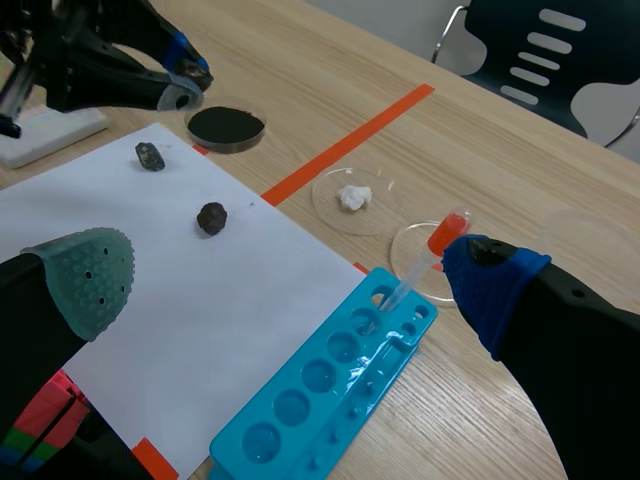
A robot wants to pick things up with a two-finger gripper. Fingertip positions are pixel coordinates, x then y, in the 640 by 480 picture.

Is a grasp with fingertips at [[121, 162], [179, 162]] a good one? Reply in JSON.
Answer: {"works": true}

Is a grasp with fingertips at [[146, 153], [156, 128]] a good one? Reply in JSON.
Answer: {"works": false, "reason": "finger_hits_object"}

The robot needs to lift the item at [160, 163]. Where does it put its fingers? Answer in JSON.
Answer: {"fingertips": [[127, 180], [170, 143]]}

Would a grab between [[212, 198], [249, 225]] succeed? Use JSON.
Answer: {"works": false, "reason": "slips"}

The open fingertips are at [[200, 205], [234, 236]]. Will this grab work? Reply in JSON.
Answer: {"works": true}

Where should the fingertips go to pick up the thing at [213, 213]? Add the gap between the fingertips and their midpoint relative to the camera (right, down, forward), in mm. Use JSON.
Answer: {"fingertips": [[197, 210], [230, 234]], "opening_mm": 43, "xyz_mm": [-102, -14, 354]}

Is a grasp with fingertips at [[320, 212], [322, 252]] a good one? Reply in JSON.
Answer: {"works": false, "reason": "misses"}

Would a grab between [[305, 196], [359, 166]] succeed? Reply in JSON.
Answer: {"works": false, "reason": "misses"}

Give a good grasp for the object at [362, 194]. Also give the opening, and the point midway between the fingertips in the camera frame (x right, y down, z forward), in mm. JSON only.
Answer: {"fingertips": [[347, 179], [362, 226]], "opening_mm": 63, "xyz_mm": [28, -36, 392]}

